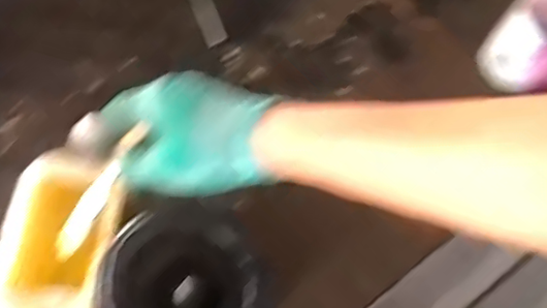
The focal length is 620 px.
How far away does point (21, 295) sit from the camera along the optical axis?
1.673 feet

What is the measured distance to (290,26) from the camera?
0.74 meters

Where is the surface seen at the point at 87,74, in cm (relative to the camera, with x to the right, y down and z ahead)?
(-20.5, -8.7, 66.4)

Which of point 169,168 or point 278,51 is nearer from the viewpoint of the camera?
point 169,168

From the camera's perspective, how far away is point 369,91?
2.347 ft

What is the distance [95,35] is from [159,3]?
0.08 metres

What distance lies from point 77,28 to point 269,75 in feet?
0.76

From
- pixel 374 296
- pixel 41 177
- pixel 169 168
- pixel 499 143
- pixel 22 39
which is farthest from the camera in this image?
pixel 22 39

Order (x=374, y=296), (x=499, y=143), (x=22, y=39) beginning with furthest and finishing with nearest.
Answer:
(x=22, y=39) → (x=374, y=296) → (x=499, y=143)

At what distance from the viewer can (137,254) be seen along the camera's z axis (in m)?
0.45

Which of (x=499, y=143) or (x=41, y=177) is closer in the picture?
(x=499, y=143)

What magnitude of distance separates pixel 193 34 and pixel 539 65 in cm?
36.4

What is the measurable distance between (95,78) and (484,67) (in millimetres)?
429

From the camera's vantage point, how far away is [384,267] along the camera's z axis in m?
0.63

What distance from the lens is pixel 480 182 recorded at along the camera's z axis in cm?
38.8

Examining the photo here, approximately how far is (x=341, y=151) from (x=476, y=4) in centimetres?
45.8

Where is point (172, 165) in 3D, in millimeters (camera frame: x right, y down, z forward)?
(-69, 8, 422)

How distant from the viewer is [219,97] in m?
0.43

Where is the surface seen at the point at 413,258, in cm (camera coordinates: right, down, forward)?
(13.1, 10.0, 62.3)

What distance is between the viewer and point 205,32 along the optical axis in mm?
708

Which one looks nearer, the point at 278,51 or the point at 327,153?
the point at 327,153

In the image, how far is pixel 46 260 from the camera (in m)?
0.52

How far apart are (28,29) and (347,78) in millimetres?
376
